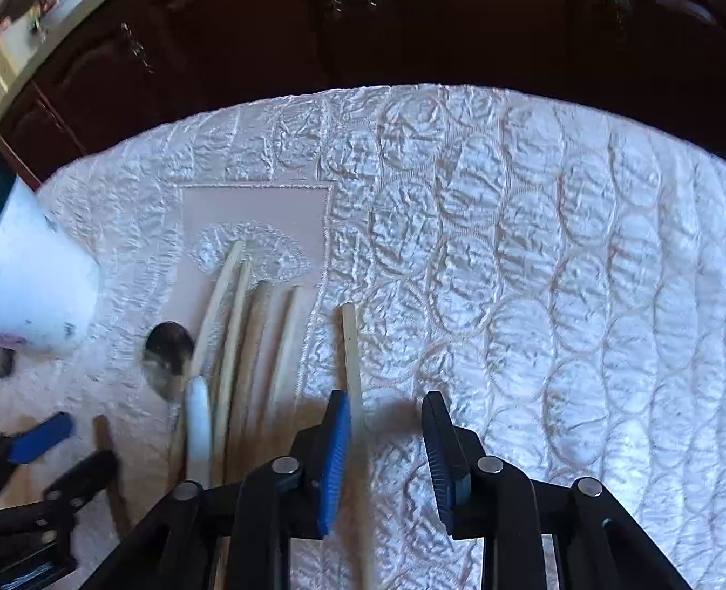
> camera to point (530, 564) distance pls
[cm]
About 3.9cm from the camera.
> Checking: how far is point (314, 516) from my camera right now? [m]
Roughly 0.063m from the viewpoint.
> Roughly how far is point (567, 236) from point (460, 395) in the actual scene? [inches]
About 3.3in.
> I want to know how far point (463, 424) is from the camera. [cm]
It's roughly 11.9cm from the lens.
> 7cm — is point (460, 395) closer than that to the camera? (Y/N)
N
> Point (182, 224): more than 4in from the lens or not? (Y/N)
Y
